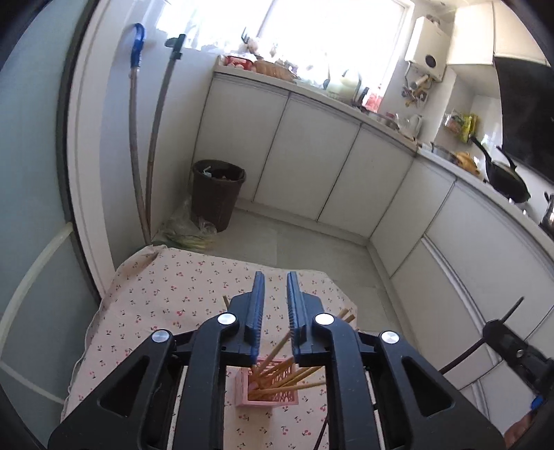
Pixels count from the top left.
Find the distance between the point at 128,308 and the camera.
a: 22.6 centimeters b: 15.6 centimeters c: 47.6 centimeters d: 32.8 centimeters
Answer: d
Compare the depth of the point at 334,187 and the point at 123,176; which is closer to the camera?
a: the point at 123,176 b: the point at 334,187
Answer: a
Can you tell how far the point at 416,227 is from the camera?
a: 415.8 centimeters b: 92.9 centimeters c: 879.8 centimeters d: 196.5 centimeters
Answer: b
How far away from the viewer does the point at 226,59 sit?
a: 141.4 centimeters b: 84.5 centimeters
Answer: b
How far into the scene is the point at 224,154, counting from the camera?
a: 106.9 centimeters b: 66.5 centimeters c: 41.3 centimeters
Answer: a
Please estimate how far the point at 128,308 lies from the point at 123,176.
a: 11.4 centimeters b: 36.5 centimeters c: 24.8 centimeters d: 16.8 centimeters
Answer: b
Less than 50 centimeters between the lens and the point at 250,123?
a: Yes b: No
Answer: b
